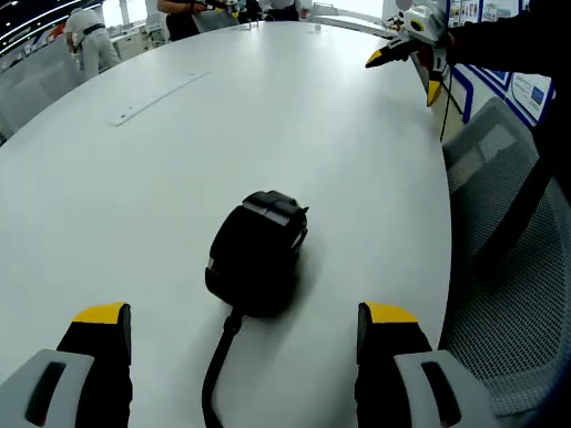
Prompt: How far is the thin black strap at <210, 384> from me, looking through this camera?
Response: 142 mm, roughly.

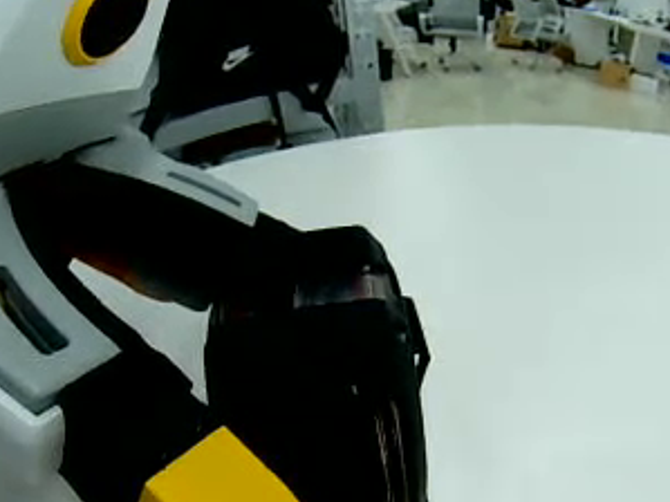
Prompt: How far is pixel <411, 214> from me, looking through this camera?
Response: 295 mm, roughly.

